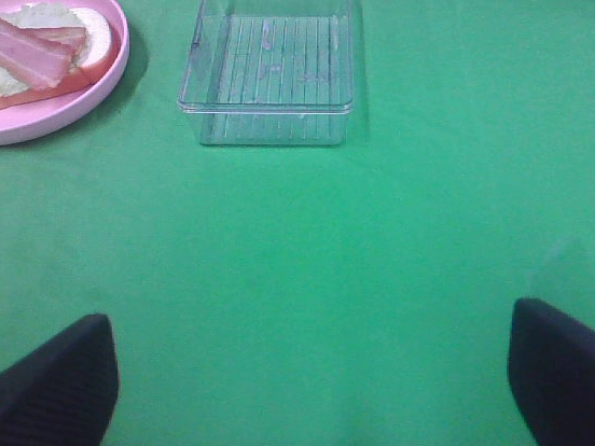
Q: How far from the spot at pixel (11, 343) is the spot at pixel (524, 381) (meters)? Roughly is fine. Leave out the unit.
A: 0.34
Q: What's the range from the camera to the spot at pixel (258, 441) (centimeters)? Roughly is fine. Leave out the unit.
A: 32
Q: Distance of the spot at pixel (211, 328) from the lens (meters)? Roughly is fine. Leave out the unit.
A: 0.36
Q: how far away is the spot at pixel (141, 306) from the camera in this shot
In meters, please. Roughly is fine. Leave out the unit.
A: 0.37
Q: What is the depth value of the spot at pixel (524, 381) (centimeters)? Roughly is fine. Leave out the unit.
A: 11
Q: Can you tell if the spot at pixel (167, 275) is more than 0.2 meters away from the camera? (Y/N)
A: Y
